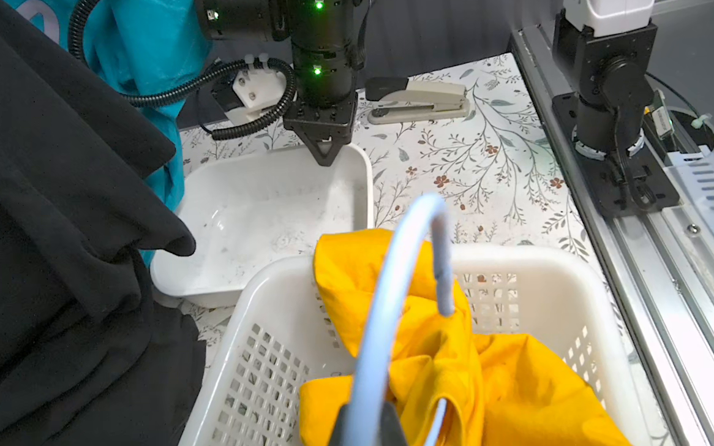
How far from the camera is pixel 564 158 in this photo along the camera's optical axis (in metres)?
0.470

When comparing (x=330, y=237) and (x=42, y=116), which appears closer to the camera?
(x=42, y=116)

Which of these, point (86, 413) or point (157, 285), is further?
point (157, 285)

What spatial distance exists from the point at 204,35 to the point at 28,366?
28.1 cm

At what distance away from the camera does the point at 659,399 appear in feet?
1.032

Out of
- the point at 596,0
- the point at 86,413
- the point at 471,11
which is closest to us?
the point at 596,0

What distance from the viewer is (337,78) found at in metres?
0.359

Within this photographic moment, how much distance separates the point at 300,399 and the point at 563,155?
375 millimetres

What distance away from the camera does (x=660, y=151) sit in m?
0.432

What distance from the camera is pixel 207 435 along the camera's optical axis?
28.1cm

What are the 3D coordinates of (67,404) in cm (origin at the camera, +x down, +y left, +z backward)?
(13.8, 23.8, -35.5)

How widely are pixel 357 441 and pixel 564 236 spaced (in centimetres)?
39.1

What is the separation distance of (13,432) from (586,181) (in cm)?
55.4

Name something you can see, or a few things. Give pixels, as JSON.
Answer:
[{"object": "light-blue wire hanger", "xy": [387, 294]}]

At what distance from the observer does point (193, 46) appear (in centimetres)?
33.5

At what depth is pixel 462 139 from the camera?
1.774ft

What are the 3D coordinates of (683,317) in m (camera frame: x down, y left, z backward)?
(0.070, -0.262, -0.333)

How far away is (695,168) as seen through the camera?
0.411 metres
